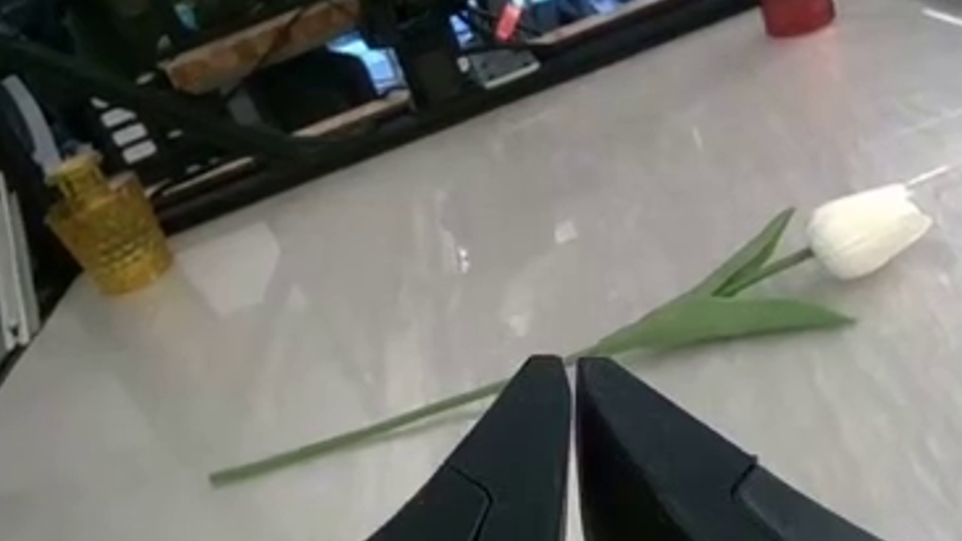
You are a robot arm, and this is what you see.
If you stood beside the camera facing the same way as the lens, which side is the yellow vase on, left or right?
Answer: left
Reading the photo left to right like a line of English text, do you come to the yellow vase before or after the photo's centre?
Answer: before
